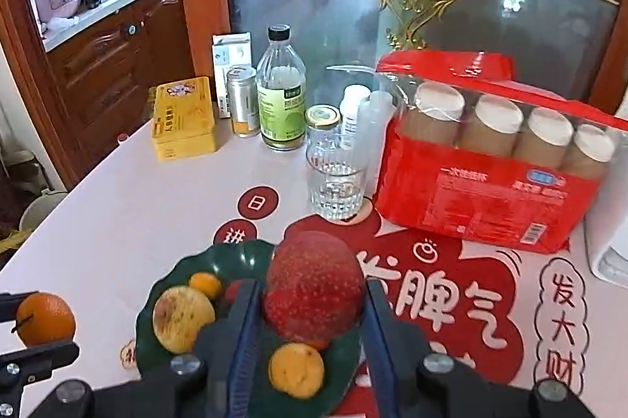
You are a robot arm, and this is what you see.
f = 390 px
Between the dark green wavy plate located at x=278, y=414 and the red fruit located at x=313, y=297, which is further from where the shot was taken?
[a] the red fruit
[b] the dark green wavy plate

b

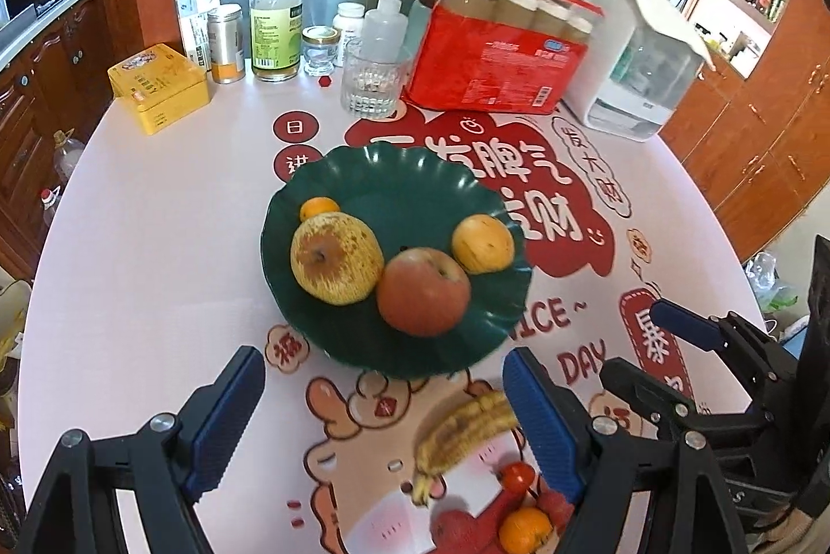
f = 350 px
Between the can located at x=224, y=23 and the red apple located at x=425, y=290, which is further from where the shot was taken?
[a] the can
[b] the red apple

a

